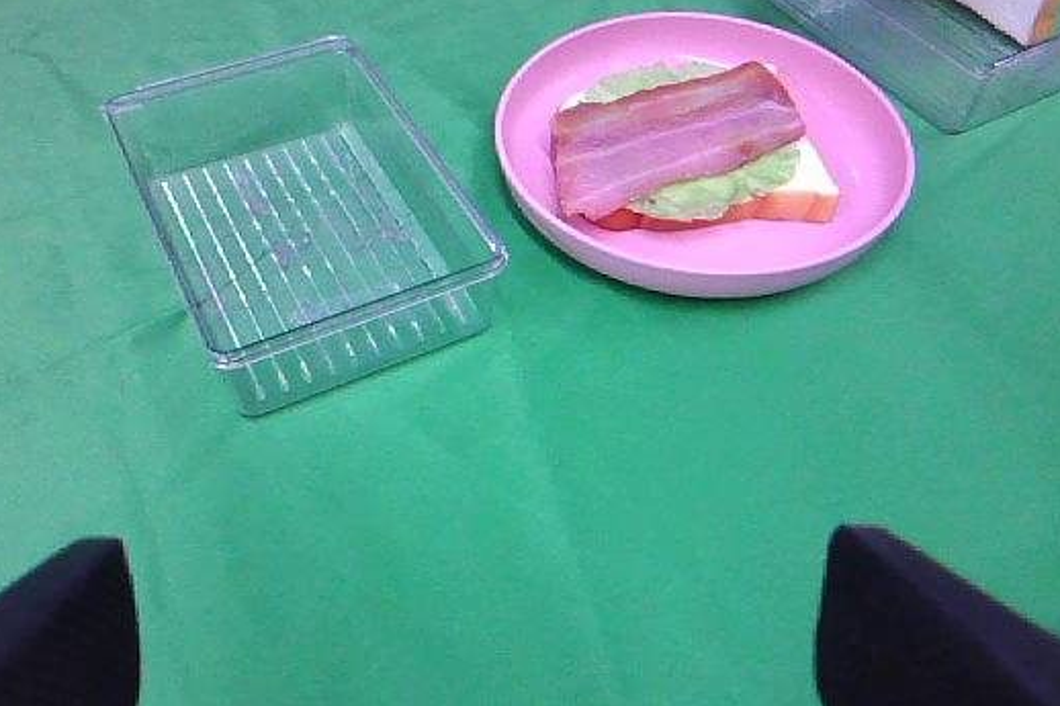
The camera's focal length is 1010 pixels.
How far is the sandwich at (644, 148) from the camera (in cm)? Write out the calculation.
Actual span: about 13.5 cm
Edges: (552, 154), (810, 139)
Span in pixels = sqrt((810 - 552)^2 + (154 - 139)^2) = 258 px
Depth = focal length * actual span / span in pixels = 1010 * 13.5 / 258 = 52.8 cm
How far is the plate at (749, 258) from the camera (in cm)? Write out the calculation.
Actual span: about 20.8 cm
Edges: (498, 153), (913, 153)
Span in pixels = 913 - 498 = 415 px
Depth = focal length * actual span / span in pixels = 1010 * 20.8 / 415 = 50.6 cm
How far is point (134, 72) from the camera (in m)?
0.600
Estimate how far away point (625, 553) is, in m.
0.398
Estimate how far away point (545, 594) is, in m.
0.386
